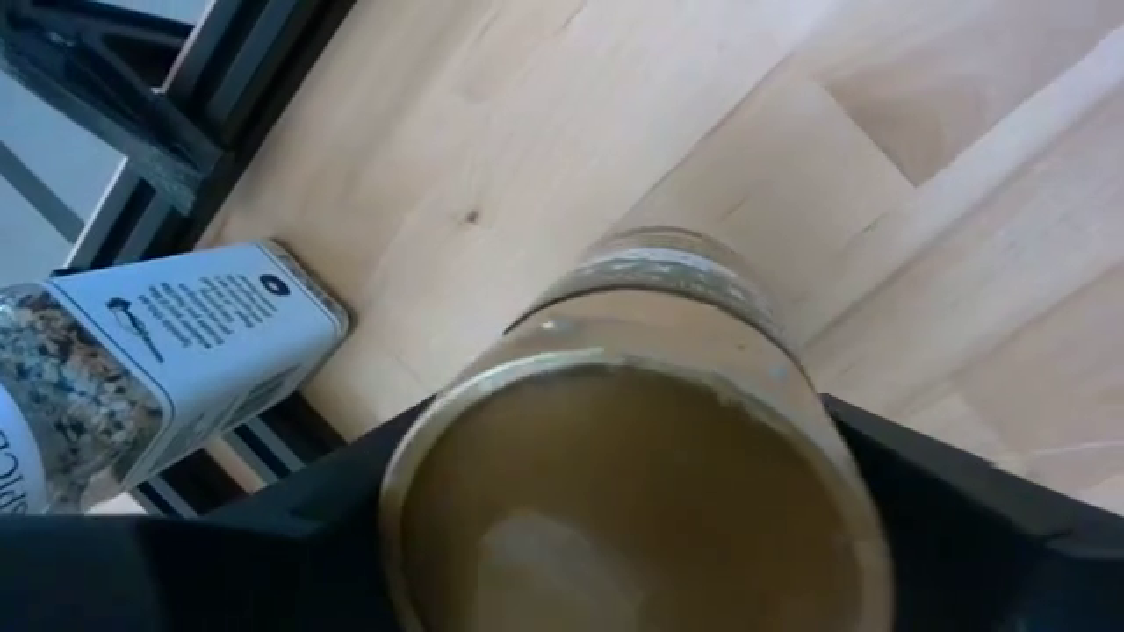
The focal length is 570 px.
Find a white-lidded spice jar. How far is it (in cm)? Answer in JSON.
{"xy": [158, 348], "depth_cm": 13.1}
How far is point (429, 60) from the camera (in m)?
0.163
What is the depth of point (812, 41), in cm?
13.9
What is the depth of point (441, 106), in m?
0.166
